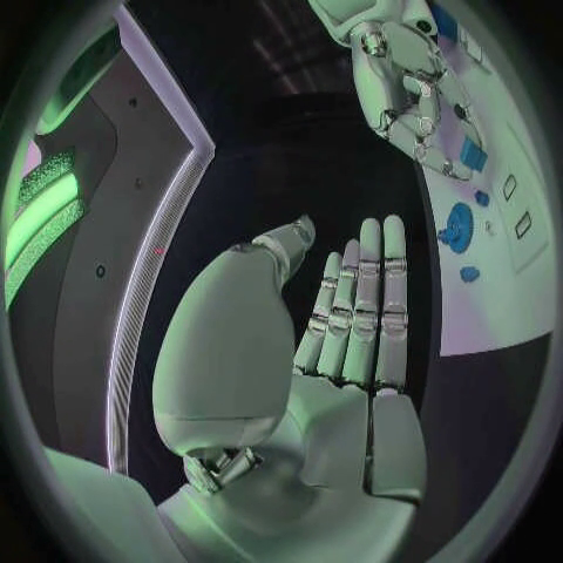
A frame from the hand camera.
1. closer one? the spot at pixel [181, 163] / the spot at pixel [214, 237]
spot at pixel [214, 237]
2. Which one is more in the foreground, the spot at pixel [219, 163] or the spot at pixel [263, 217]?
spot at pixel [263, 217]
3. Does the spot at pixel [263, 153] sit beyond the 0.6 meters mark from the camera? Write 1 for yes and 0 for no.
1
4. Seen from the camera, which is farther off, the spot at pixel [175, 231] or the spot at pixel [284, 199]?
spot at pixel [175, 231]
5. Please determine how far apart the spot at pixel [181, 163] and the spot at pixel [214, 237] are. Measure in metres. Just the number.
0.978
